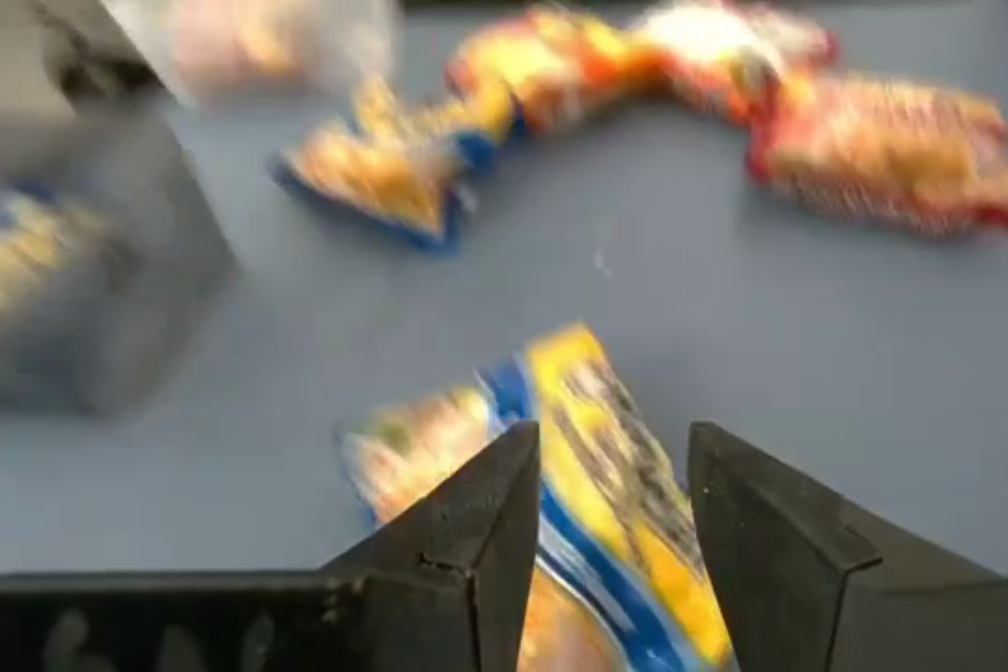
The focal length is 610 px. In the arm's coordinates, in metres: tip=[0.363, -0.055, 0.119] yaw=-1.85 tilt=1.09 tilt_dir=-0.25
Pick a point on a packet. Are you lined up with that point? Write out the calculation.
Packet: at (602, 504)
Going straight down, the gripper lands at: (611, 619)
Gap right in the image ≈ -0.002 m
Gap up in the image ≈ 0.032 m
Image right, in the arm's axes = (cos(yaw), sin(yaw)) = (cos(-1.85), sin(-1.85)) = (-0.276, -0.961)
Image up, in the arm's axes = (-sin(yaw), cos(yaw)) = (0.961, -0.276)
Move = gap right · image right + gap up · image up = -0.002 · (-0.276, -0.961) + 0.032 · (0.961, -0.276) = (0.031, -0.007) m
Goal = tip + move = (0.363, -0.055) + (0.031, -0.007) = (0.394, -0.062) m
Distance to move = √(0.031² + (-0.007)²) = 0.032 m
Lined up (within 0.02 m)? 0.032 ≥ 0.02, so no
